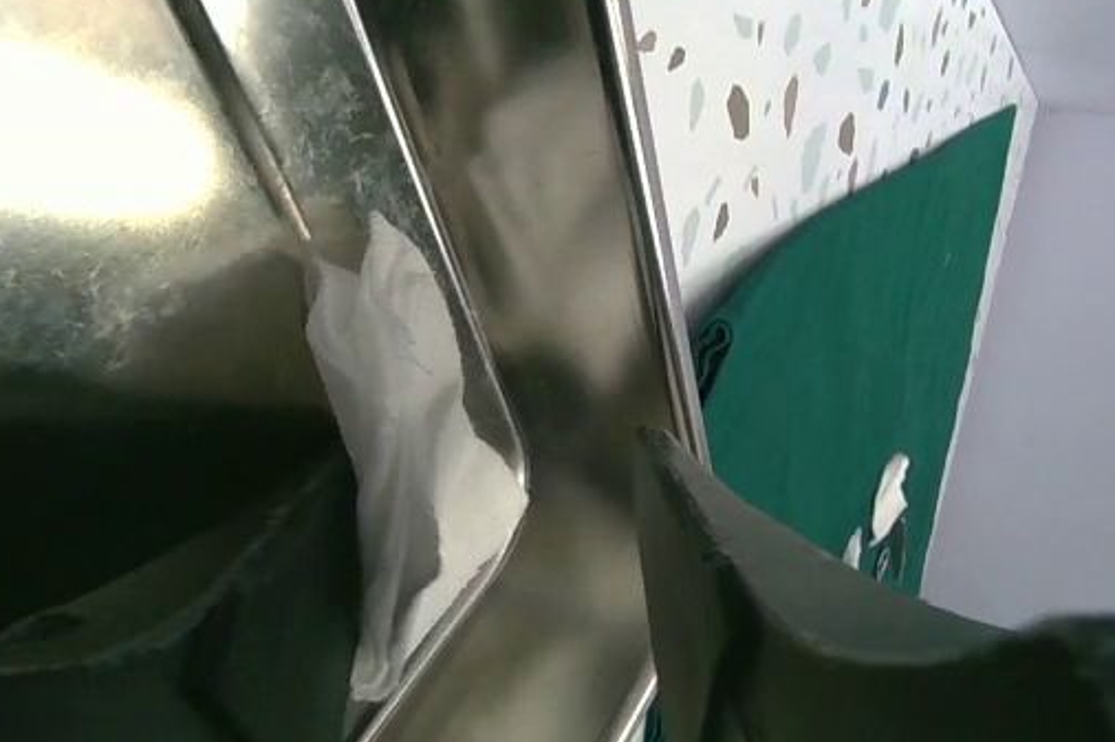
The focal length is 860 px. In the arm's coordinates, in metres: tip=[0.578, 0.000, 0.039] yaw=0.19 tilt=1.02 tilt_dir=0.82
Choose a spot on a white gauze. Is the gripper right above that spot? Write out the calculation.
White gauze: pixel (397, 443)
Where the gripper would land: (475, 425)
Gap right in the image ≈ -0.023 m
Gap up in the image ≈ 0.007 m (measured parallel to the ground, though from here the point appears below the landing spot)
Image right, in the arm's axes = (cos(yaw), sin(yaw)) = (cos(0.19), sin(0.19)) = (0.982, 0.189)
Image up, in the arm's axes = (-sin(yaw), cos(yaw)) = (-0.189, 0.982)
Move = gap right × image right + gap up × image up = -0.023 × (0.982, 0.189) + 0.007 × (-0.189, 0.982) = (-0.024, 0.003) m
New position = tip + move = (0.578, 0.000) + (-0.024, 0.003) = (0.554, 0.003) m
Distance to move = √((-0.024)² + 0.003²) = 0.024 m
Lined up (within 0.02 m)? 0.024 ≥ 0.02, so no
